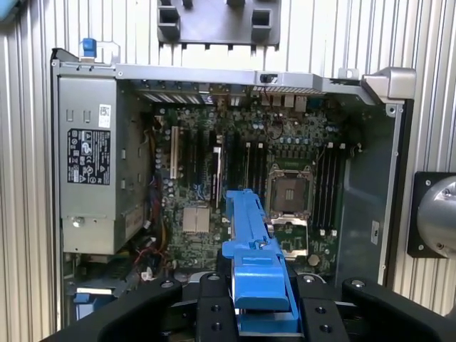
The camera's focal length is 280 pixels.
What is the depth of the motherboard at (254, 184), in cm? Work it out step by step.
True size ≈ 31.7 cm
Edges: (152, 181), (340, 187)
Apparent size = √((340 − 152)² + (187 − 181)²) = 188 px
Depth = focal length × true size ÷ apparent size = 280 × 31.7 ÷ 188 = 47.2 cm
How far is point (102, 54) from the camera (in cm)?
33.3
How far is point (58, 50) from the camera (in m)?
0.318
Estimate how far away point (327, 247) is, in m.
0.496
